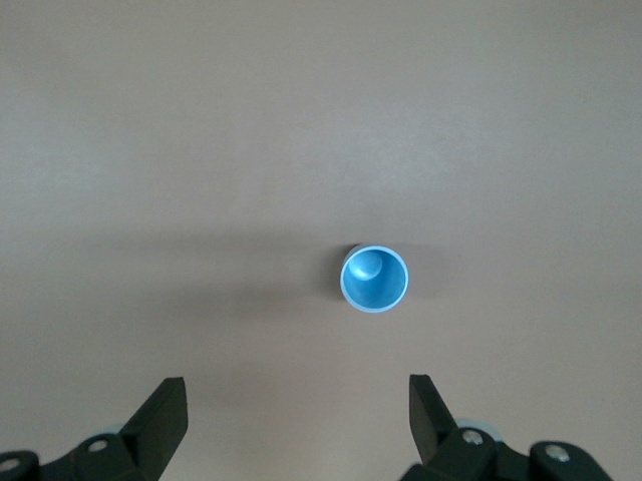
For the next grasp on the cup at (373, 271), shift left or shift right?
Right, no doubt.

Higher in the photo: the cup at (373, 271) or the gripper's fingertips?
In the photo, the cup at (373, 271) appears higher than the gripper's fingertips.

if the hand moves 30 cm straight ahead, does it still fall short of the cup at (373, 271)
yes

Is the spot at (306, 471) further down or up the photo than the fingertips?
In the photo, the spot at (306, 471) appears further down.

